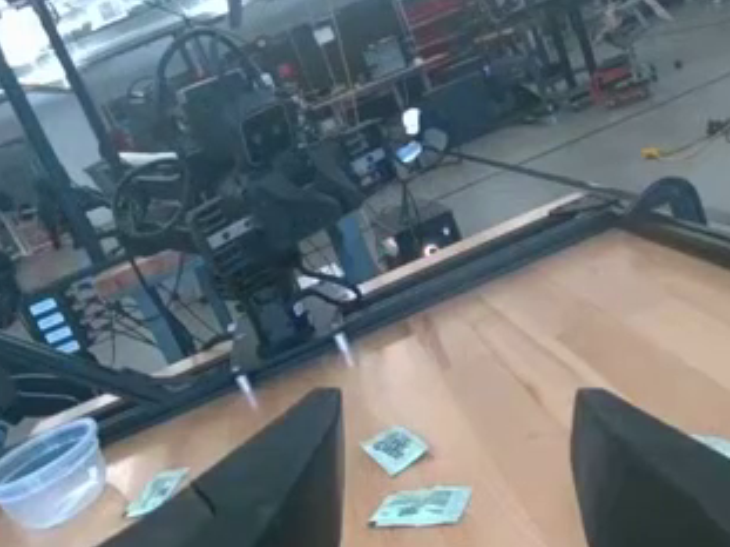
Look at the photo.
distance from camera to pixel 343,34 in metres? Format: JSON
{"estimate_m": 4.37}
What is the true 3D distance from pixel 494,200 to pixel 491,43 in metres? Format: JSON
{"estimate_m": 1.18}
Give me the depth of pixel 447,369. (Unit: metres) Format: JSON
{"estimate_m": 0.64}
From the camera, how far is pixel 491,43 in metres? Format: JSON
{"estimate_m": 4.51}
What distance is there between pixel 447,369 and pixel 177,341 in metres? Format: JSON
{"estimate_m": 1.49}
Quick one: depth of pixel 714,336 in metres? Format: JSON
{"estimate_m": 0.51}
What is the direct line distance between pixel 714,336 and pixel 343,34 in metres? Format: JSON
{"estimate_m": 4.12}
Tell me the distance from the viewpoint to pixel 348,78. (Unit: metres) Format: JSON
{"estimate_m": 4.38}
